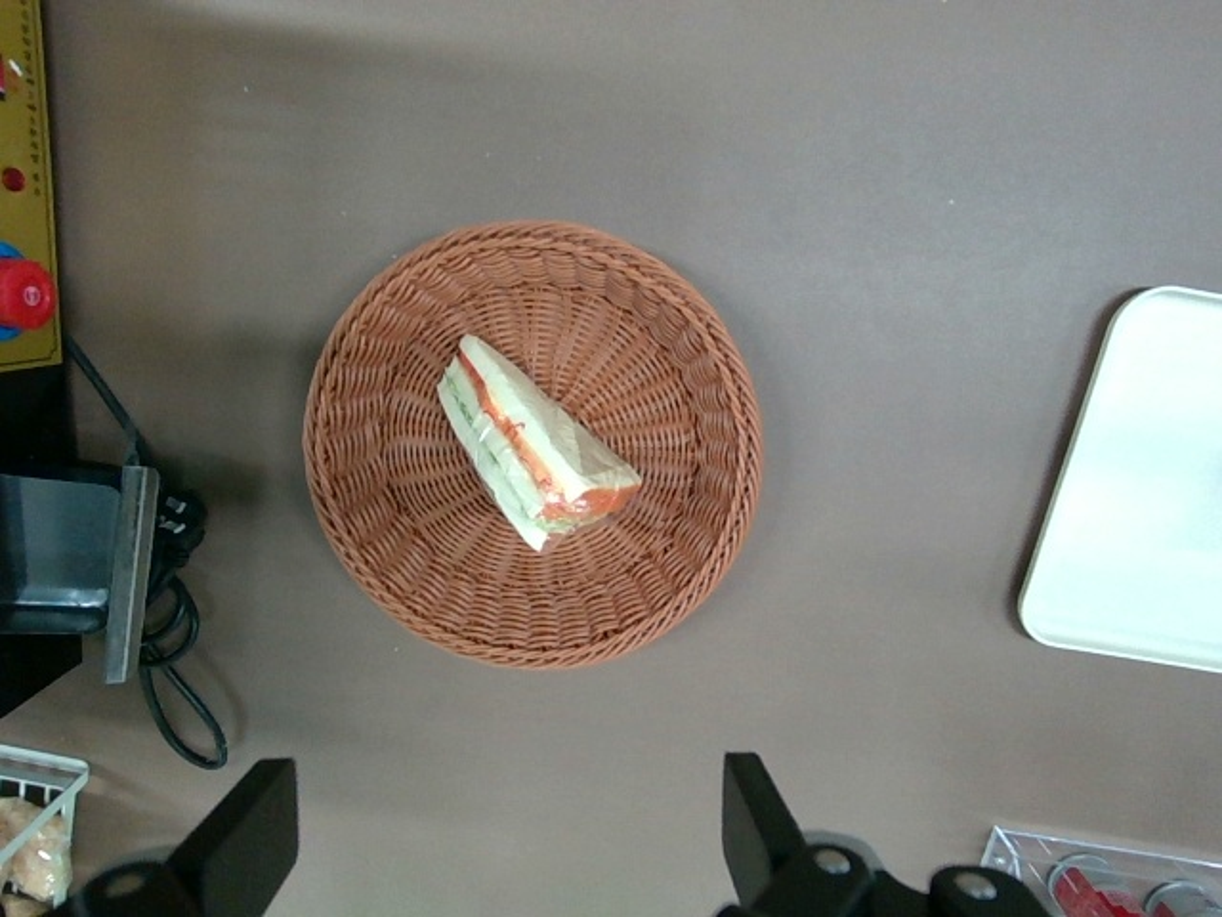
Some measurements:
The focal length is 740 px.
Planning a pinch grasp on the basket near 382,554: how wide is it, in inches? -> about 11 in
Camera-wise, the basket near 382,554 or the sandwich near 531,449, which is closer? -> the sandwich
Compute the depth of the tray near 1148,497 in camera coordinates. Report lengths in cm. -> about 53 cm
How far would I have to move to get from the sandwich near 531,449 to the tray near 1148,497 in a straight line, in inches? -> about 18 in
